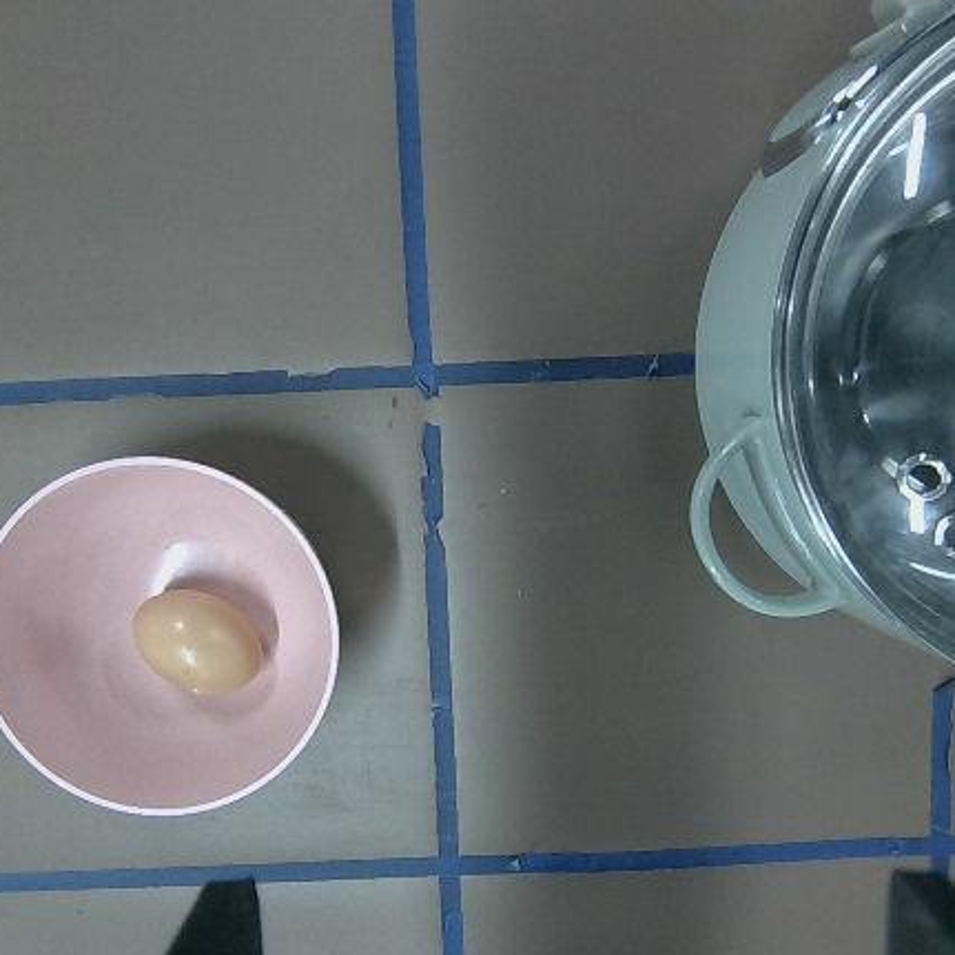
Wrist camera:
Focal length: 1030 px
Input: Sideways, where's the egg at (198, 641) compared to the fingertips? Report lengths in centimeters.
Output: Left by 14.0 cm.
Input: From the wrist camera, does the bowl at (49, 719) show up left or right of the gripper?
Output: Left.
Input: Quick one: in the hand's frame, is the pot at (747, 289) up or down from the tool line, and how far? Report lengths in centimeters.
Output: Up by 12.2 cm.
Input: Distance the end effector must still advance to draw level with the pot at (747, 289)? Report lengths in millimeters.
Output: 232 mm.
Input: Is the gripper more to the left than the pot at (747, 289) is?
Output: Yes.
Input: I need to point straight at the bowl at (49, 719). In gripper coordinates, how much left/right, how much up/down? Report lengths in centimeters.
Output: Left by 20.3 cm and down by 5.3 cm.
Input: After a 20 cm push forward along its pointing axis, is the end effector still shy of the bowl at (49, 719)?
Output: Yes.
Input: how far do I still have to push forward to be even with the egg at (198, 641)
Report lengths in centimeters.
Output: 28.6 cm.
